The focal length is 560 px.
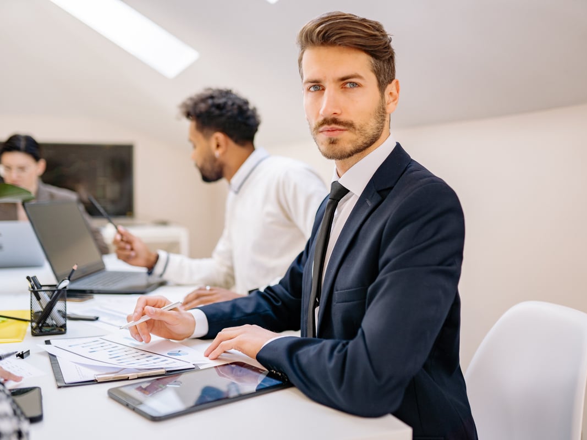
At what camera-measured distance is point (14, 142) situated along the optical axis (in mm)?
3198

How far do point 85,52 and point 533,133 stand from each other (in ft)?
11.0

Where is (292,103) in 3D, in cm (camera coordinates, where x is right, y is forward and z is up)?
(-1, 312, 65)

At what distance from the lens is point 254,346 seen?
1.05 metres

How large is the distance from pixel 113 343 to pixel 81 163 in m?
4.00

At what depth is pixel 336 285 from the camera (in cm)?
108

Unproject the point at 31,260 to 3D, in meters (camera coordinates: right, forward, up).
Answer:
(-1.18, 2.53, -0.18)

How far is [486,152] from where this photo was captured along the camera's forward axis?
210 centimetres

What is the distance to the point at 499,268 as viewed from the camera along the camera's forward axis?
205 centimetres

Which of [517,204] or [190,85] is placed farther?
[190,85]

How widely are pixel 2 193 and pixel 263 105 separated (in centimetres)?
185

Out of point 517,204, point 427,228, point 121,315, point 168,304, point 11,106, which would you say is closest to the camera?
point 427,228

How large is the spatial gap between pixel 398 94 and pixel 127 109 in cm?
394

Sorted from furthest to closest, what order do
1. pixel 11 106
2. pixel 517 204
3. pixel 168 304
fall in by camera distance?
pixel 11 106 > pixel 517 204 > pixel 168 304

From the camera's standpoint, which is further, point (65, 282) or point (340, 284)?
point (65, 282)

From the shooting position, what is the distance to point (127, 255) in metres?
2.14

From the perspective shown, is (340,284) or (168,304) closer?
(340,284)

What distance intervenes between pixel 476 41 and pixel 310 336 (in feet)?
3.75

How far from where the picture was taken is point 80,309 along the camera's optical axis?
1647 mm

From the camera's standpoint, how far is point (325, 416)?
0.85 meters

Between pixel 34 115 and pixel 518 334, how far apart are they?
4636mm

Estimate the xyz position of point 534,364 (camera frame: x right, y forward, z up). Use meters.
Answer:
(0.52, 1.20, -0.31)

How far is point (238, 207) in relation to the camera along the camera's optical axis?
2364 millimetres
